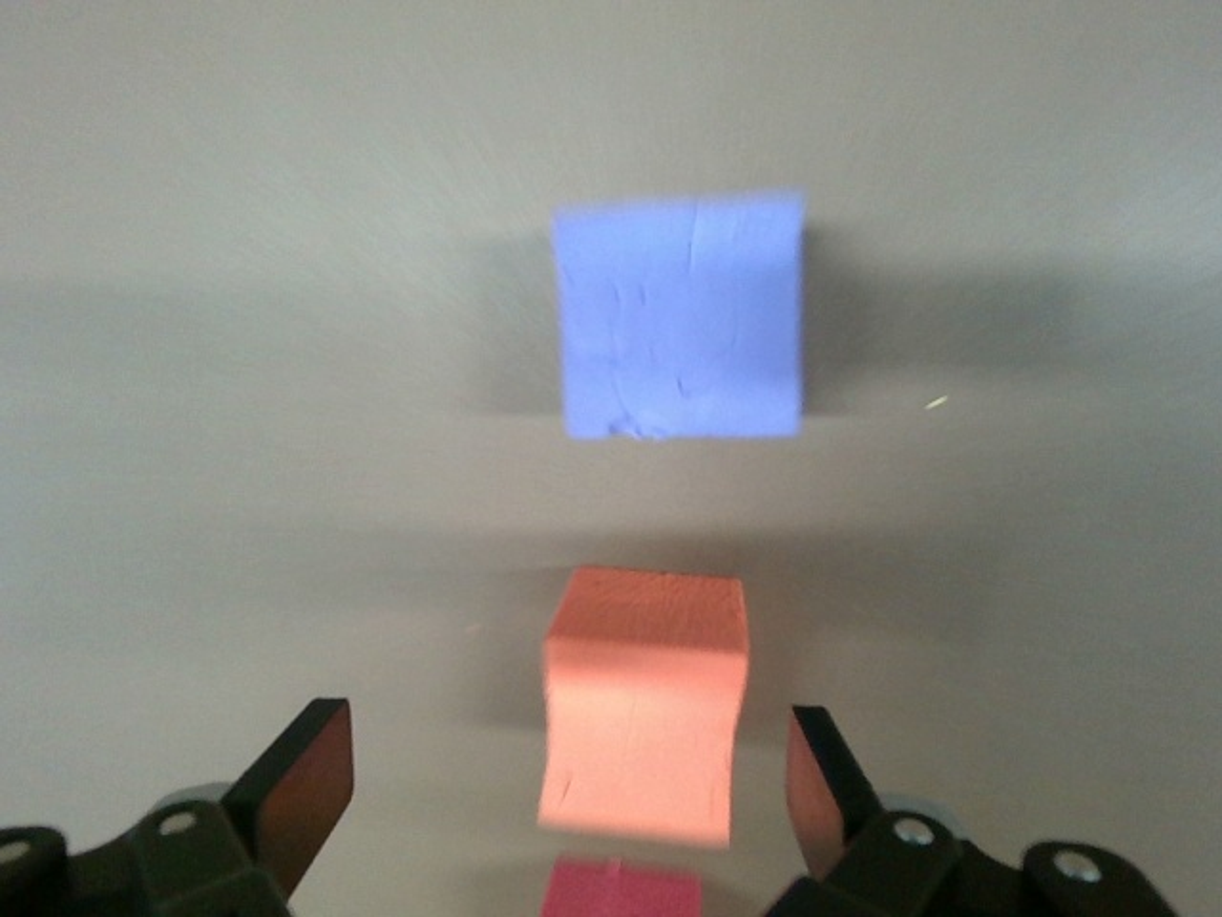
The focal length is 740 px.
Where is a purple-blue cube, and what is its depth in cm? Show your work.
Position in the image: (680, 291)
Endpoints: (559, 318), (800, 314)
Size in pixels = √((800 - 559)² + (318 - 314)²) = 241 px
Physical size ≈ 5.9 cm
Depth = focal length · physical size / size in pixels = 740 · 5.9 / 241 = 18.1 cm
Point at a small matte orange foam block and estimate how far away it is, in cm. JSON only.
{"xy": [642, 648], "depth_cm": 21.2}
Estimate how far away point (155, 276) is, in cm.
26.0
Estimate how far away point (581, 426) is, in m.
0.193
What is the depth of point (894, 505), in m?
0.250
